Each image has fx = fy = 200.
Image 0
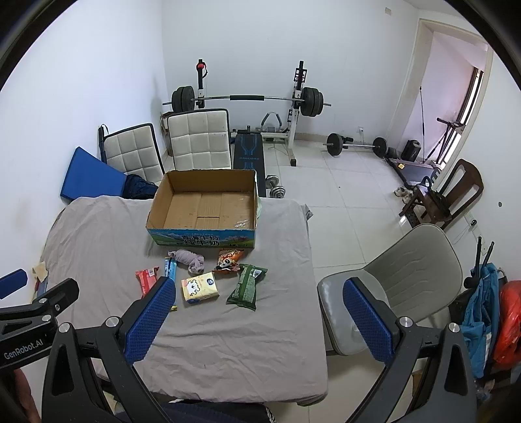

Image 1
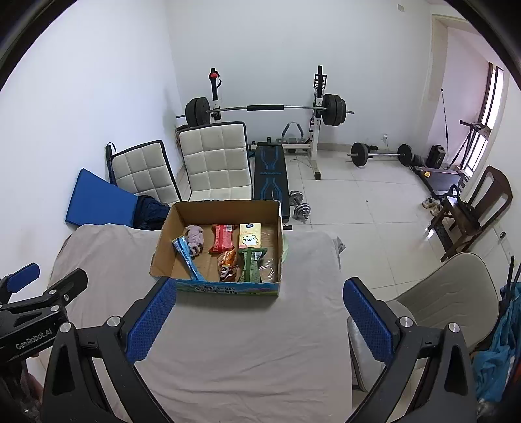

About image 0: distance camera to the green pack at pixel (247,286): 52.4 cm
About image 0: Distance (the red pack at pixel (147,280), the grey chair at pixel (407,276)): 97.6 cm
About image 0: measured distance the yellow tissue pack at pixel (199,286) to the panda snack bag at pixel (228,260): 11.3 cm
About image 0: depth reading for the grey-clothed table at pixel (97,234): 57.8 cm
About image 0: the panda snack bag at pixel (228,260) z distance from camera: 56.0 cm
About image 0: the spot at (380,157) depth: 223.7 cm
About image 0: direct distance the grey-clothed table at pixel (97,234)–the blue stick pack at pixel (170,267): 36.9 cm
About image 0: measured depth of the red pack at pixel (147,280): 50.5 cm
